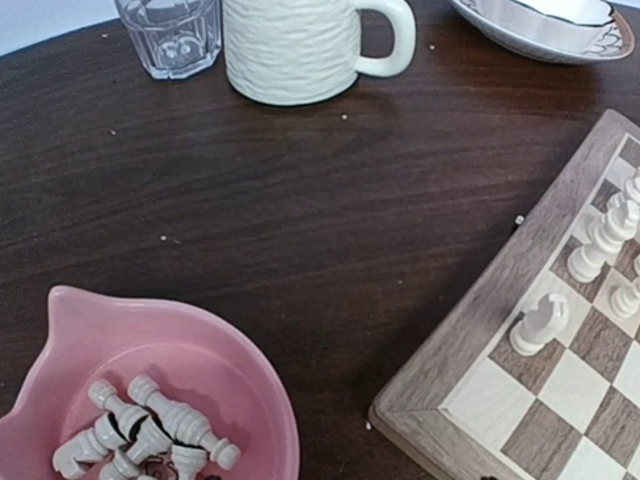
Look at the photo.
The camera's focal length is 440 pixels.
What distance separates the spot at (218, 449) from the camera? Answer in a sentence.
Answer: The depth of the spot at (218, 449) is 16.1 centimeters.
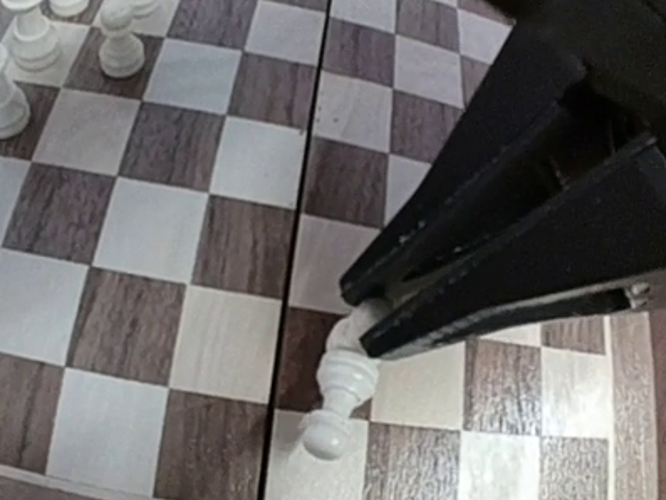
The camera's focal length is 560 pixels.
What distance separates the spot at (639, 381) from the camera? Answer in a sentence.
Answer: The depth of the spot at (639, 381) is 18.7 centimeters.
